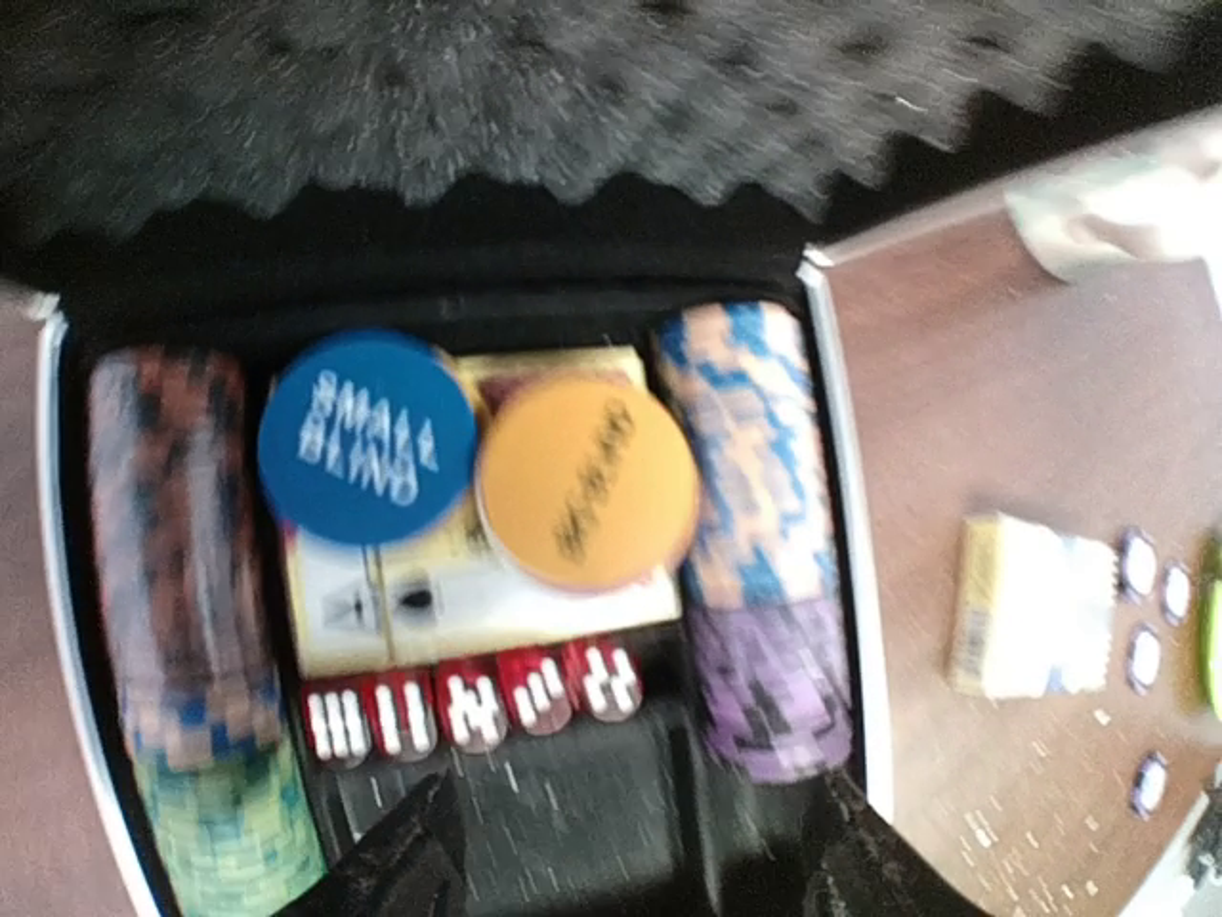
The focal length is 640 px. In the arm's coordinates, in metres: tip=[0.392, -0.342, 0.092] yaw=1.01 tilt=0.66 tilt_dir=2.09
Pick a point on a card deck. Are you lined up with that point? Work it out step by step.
Card deck: pixel (478, 583)
Spot straight below the gripper: (552, 729)
Offset right in the image ~ -0.019 m
Offset up in the image ~ 0.035 m
Image right, in the arm's axes = (cos(yaw), sin(yaw)) = (cos(1.01), sin(1.01)) = (0.532, 0.847)
Image up, in the arm's axes = (-sin(yaw), cos(yaw)) = (-0.847, 0.532)
Move = offset right * image right + offset up * image up = -0.019 * (0.532, 0.847) + 0.035 * (-0.847, 0.532) = (-0.040, 0.003) m
Target = tip + move = (0.392, -0.342) + (-0.040, 0.003) = (0.352, -0.339) m
Distance to move = sqrt((-0.040)**2 + 0.003**2) = 0.040 m
Lined up (within 0.02 m)? 0.040 >= 0.02, so no
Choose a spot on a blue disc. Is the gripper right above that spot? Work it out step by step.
Blue disc: pixel (363, 436)
Spot straight below the gripper: (552, 729)
Offset right in the image ~ -0.045 m
Offset up in the image ~ 0.066 m
Image right, in the arm's axes = (cos(yaw), sin(yaw)) = (cos(1.01), sin(1.01)) = (0.532, 0.847)
Image up, in the arm's axes = (-sin(yaw), cos(yaw)) = (-0.847, 0.532)
Move = offset right * image right + offset up * image up = -0.045 * (0.532, 0.847) + 0.066 * (-0.847, 0.532) = (-0.080, -0.003) m
Target = tip + move = (0.392, -0.342) + (-0.080, -0.003) = (0.312, -0.345) m
Distance to move = sqrt((-0.080)**2 + (-0.003)**2) = 0.080 m
Lined up (within 0.02 m)? 0.080 >= 0.02, so no
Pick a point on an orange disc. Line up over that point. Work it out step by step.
Orange disc: pixel (587, 478)
Spot straight below the gripper: (552, 729)
Offset right in the image ~ 0.003 m
Offset up in the image ~ 0.059 m
Image right, in the arm's axes = (cos(yaw), sin(yaw)) = (cos(1.01), sin(1.01)) = (0.532, 0.847)
Image up, in the arm's axes = (-sin(yaw), cos(yaw)) = (-0.847, 0.532)
Move = offset right * image right + offset up * image up = 0.003 * (0.532, 0.847) + 0.059 * (-0.847, 0.532) = (-0.048, 0.034) m
Target = tip + move = (0.392, -0.342) + (-0.048, 0.034) = (0.344, -0.308) m
Distance to move = sqrt((-0.048)**2 + 0.034**2) = 0.059 m
Lined up already (within 0.02 m)? 0.059 >= 0.02, so no
